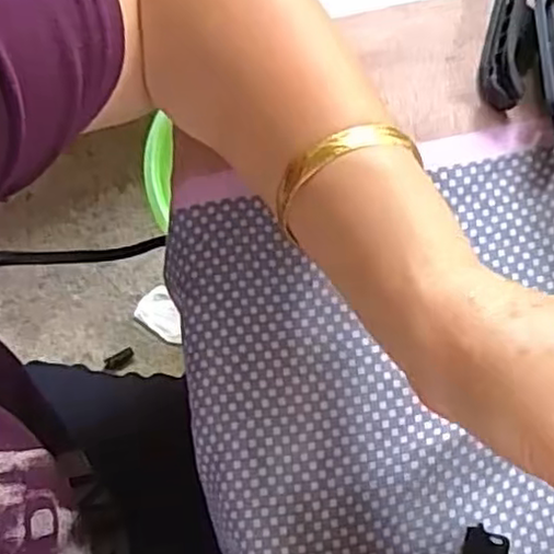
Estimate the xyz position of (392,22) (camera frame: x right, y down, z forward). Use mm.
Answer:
(54, -115, 344)

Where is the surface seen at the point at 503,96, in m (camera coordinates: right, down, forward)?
(0.098, -0.077, 0.318)

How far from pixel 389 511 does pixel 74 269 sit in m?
1.002

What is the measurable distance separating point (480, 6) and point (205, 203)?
15.8cm

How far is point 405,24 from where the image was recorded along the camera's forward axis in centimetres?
34.3

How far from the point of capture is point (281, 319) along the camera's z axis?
29.8 cm

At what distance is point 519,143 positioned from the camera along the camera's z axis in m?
0.321

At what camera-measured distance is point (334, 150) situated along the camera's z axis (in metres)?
0.239

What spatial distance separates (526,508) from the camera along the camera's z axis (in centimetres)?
26.8

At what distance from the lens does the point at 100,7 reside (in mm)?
270

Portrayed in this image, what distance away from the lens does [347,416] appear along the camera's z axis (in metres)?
0.283

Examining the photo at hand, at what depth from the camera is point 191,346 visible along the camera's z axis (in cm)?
30.0

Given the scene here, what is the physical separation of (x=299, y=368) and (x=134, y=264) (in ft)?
3.046

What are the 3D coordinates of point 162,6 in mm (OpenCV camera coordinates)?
(-42, -98, 282)

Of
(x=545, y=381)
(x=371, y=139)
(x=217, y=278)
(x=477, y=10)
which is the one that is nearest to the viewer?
(x=545, y=381)

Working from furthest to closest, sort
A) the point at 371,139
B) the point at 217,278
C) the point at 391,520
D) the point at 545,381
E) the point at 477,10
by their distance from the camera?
the point at 477,10 > the point at 217,278 > the point at 391,520 > the point at 371,139 > the point at 545,381

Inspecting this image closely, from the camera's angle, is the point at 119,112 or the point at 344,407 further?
the point at 119,112

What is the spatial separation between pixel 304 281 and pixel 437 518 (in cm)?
11.1

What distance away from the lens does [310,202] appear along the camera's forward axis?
9.59 inches

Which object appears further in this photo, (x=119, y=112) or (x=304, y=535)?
(x=119, y=112)

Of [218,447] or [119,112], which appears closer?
[218,447]

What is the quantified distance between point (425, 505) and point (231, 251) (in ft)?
0.437

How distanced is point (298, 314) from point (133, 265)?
918 millimetres
